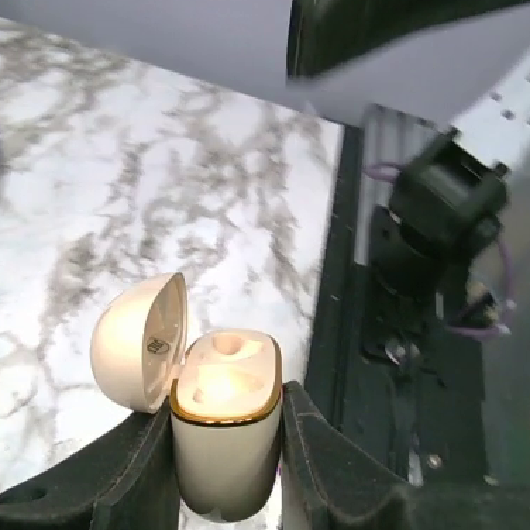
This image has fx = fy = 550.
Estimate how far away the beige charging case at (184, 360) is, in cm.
11.3
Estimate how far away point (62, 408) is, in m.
0.383
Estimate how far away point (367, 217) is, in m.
0.587
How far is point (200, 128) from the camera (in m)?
0.612
